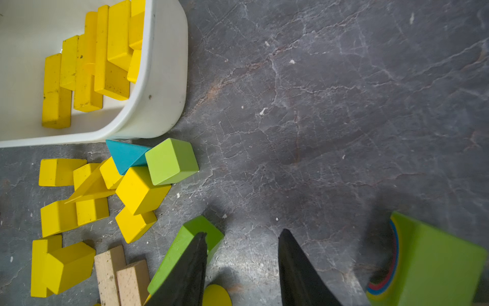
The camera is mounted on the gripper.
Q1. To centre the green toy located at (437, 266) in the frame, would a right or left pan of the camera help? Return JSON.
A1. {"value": "right"}

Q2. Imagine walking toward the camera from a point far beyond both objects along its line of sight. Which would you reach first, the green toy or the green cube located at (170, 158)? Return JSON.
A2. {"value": "the green cube"}

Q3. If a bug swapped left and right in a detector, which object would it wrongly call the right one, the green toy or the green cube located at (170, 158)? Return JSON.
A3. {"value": "the green cube"}

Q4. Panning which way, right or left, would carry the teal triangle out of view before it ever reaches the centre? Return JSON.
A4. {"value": "right"}

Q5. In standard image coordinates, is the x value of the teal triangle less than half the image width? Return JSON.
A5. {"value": "yes"}

